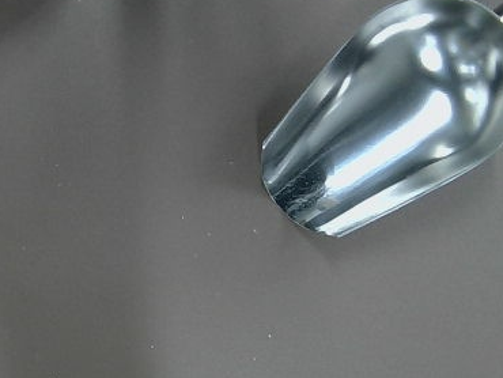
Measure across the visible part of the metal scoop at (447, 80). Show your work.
Physical span ≈ 9.6 cm
Edge pixels: (403, 0), (489, 155)
Span in pixels = √((489 − 403)² + (155 − 0)²) = 177 px
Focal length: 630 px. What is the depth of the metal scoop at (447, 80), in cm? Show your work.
Depth = focal length × physical span ÷ span in pixels = 630 × 9.6 ÷ 177 = 34.2 cm
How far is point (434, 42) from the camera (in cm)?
34.5
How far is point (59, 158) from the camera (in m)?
0.385
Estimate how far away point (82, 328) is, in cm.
38.2
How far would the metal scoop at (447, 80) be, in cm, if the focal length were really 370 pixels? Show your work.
Depth = focal length × physical span ÷ span in pixels = 370 × 9.6 ÷ 177 = 20.1 cm
